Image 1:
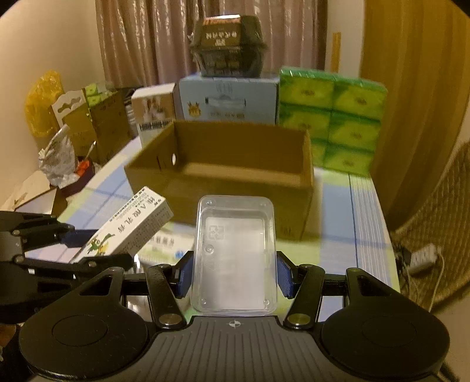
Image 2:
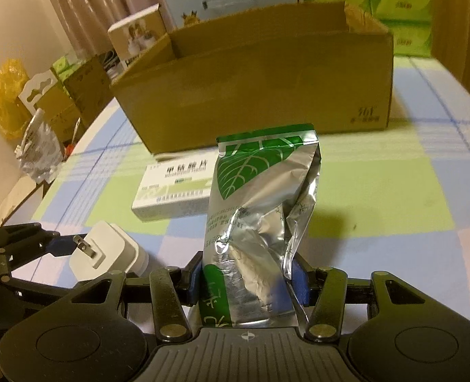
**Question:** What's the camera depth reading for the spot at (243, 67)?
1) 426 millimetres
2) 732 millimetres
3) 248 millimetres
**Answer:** 3

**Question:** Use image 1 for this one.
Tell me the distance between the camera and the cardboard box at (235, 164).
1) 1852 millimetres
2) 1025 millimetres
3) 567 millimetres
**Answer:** 3

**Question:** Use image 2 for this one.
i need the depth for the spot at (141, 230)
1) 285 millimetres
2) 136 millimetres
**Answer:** 1

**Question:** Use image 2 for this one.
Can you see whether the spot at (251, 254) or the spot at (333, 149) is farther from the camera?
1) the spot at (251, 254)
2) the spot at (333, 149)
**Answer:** 2

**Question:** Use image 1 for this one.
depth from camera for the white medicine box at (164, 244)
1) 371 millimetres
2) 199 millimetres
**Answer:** 1

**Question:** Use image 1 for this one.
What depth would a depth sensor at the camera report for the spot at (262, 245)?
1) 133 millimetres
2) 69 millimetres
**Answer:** 1

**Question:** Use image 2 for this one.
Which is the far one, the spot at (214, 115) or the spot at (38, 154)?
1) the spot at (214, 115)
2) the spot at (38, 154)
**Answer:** 2

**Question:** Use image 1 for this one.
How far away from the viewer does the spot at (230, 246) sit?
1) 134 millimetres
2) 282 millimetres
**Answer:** 1

